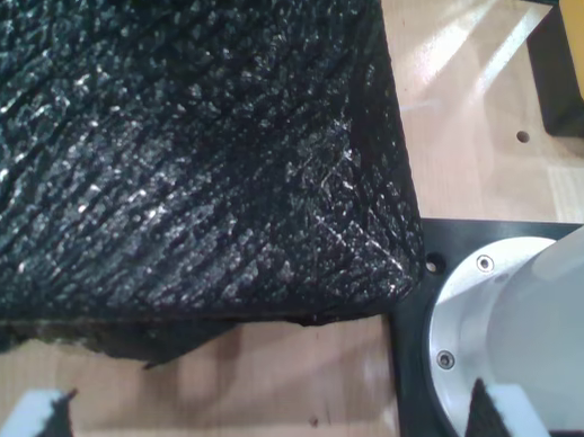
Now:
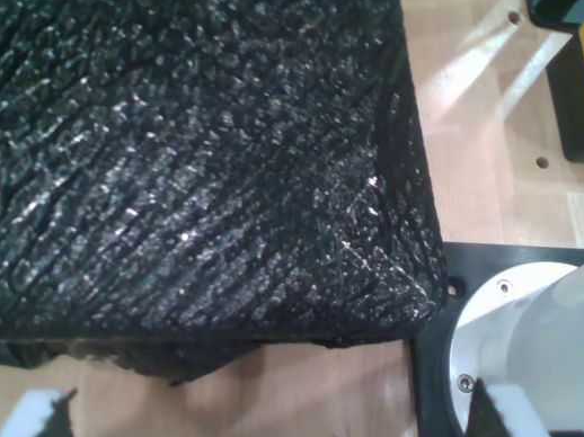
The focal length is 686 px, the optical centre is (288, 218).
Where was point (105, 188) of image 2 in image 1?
[67, 164]
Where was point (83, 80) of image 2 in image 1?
[44, 53]
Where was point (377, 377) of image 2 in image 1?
[356, 355]
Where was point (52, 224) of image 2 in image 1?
[12, 202]
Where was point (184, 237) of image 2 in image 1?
[151, 213]
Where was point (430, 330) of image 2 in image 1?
[408, 306]
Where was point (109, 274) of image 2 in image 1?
[73, 253]
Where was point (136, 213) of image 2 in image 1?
[101, 190]
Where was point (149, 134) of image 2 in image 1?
[113, 108]
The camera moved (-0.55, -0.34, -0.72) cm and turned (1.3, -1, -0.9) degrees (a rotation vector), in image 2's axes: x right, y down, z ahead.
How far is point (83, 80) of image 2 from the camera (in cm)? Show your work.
Match in image 1: (44, 53)
Lens distortion: small
Without the rotation = (44, 53) rotated by (-1.3, 1, 0.9) degrees = (61, 67)
Shift in x = 61 - 83 = -22 px
Pixels from centre = 61 - 288 = -227 px
Depth = (focal length * move right - pixels from centre * move ahead) / shift = (686 * (-0.55) - (-227) * (-0.72)) / (-22) = (-377.3 - 163.44) / (-22) = -540.74 / (-22) = 24.6 cm
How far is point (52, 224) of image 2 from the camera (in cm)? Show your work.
Match in image 1: (12, 202)
Lens distortion: small
Without the rotation = (12, 202) rotated by (-1.3, 1, 0.9) degrees = (26, 213)
Shift in x = 26 - 52 = -26 px
Pixels from centre = 26 - 288 = -262 px
Depth = (focal length * move right - pixels from centre * move ahead) / shift = (686 * (-0.55) - (-262) * (-0.72)) / (-26) = (-377.3 - 188.64) / (-26) = -565.94 / (-26) = 21.8 cm
